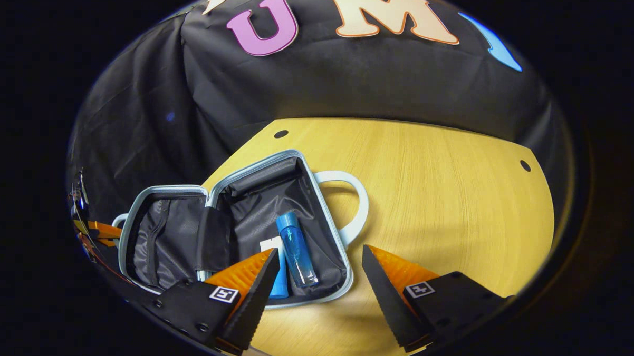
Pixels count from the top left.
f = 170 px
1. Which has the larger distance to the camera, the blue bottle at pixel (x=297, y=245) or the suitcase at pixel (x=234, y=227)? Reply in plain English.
From the camera's viewpoint, the farther of the blue bottle at pixel (x=297, y=245) and the suitcase at pixel (x=234, y=227) is the suitcase.
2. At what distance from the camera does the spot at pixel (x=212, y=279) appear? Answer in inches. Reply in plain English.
Seen from the camera, the spot at pixel (x=212, y=279) lies at a depth of 3.0 inches.
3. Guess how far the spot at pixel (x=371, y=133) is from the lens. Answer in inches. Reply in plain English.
From the lens, the spot at pixel (x=371, y=133) is about 19.1 inches away.
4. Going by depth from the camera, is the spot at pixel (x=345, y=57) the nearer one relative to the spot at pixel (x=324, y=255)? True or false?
False.
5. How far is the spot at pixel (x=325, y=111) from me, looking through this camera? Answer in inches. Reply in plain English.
In this image, the depth of the spot at pixel (x=325, y=111) is roughly 23.4 inches.
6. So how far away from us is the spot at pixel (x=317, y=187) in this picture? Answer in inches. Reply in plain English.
The spot at pixel (x=317, y=187) sits 10.7 inches from the camera.
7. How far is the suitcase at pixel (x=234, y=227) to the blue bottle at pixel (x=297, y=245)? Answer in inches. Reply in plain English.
Between the suitcase at pixel (x=234, y=227) and the blue bottle at pixel (x=297, y=245), the distance is 6.2 inches.
